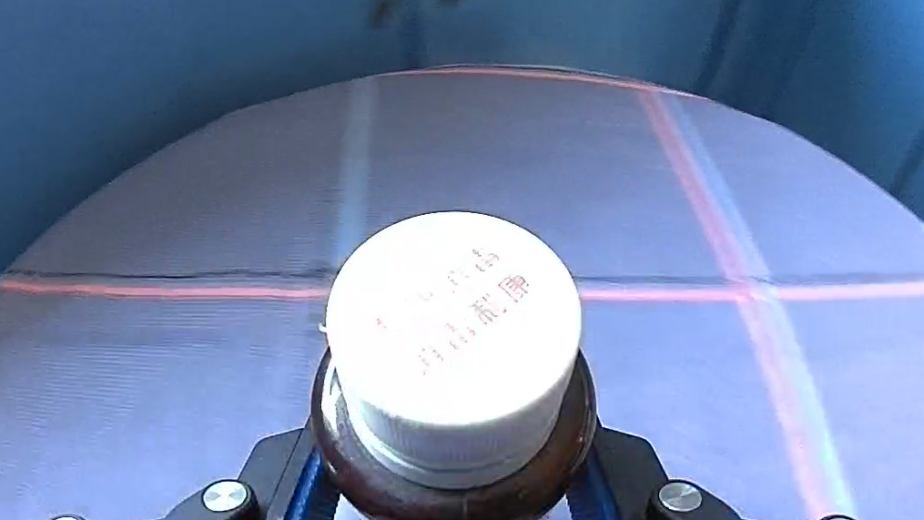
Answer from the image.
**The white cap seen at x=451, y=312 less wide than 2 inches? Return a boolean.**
True

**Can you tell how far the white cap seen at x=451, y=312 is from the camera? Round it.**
Around 7 centimetres.

